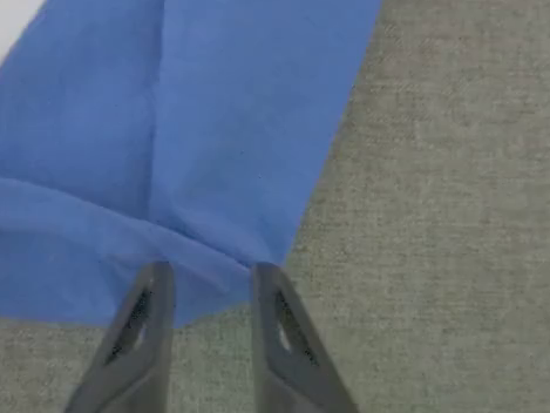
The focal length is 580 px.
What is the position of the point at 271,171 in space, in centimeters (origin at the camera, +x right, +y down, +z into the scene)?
(-0.1, -0.8, 13.0)

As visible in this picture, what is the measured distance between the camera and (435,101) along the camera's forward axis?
0.485 feet

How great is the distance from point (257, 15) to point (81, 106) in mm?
43

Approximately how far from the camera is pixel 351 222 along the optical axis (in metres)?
0.141

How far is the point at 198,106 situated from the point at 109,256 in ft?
0.124

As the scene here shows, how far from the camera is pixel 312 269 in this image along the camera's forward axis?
13.7cm

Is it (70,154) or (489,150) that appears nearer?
(70,154)

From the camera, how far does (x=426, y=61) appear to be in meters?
0.149

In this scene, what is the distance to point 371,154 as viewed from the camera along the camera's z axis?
145 millimetres

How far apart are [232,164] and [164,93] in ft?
0.070

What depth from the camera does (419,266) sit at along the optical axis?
0.141m

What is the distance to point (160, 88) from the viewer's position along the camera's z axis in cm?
12.5

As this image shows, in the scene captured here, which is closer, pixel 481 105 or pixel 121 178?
pixel 121 178

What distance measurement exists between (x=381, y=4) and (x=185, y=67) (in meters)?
0.055

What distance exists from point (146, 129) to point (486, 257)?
86 millimetres

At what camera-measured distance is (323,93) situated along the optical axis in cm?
13.3

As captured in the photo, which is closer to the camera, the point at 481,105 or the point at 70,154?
the point at 70,154

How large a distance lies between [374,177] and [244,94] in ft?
0.128

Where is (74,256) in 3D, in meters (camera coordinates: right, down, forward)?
(-0.045, 0.011, 0.125)

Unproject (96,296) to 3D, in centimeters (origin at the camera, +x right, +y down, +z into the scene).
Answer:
(-4.0, 2.0, 12.7)

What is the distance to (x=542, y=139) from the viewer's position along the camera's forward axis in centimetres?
14.9
